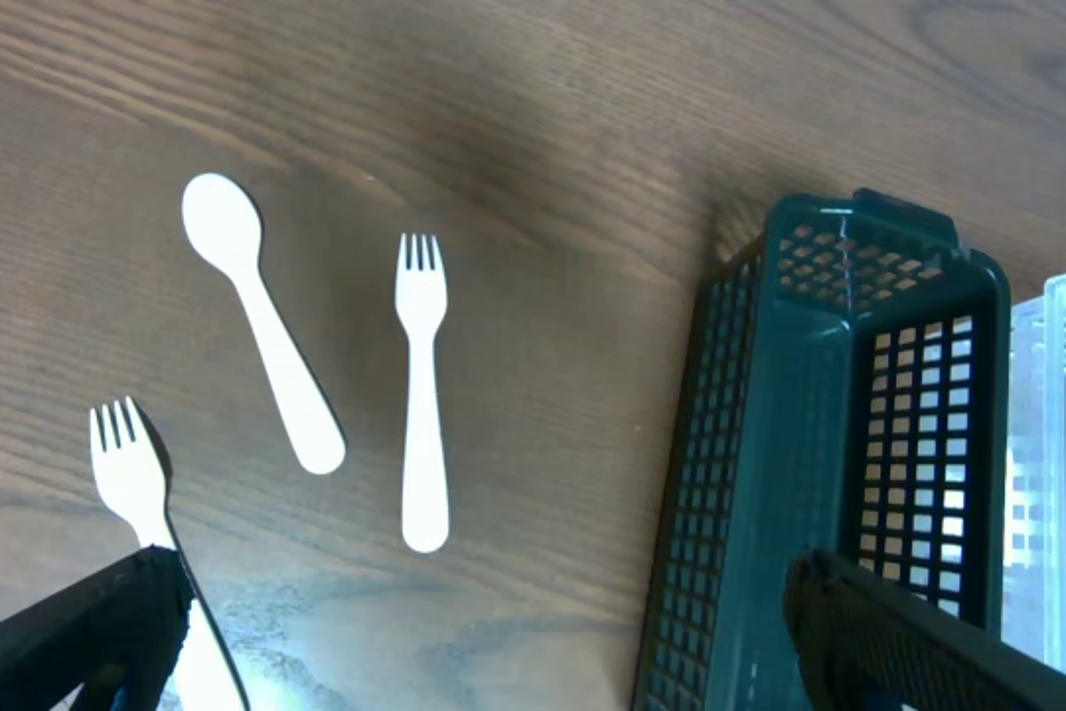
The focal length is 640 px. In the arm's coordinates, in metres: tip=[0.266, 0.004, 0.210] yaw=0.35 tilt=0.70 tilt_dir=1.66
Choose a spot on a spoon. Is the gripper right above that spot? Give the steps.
Spoon: at (261, 326)
Spot straight below the gripper: (379, 521)
Gap right in the image ~ -0.061 m
Gap up in the image ~ 0.092 m
Image right, in the arm's axes = (cos(yaw), sin(yaw)) = (cos(0.35), sin(0.35)) = (0.939, 0.343)
Image up, in the arm's axes = (-sin(yaw), cos(yaw)) = (-0.343, 0.939)
Move = gap right * image right + gap up * image up = -0.061 * (0.939, 0.343) + 0.092 * (-0.343, 0.939) = (-0.089, 0.065) m
New position = tip + move = (0.266, 0.004) + (-0.089, 0.065) = (0.177, 0.069) m
Distance to move = sqrt((-0.089)**2 + 0.065**2) = 0.110 m
Lined up (within 0.02 m)? 0.110 >= 0.02, so no
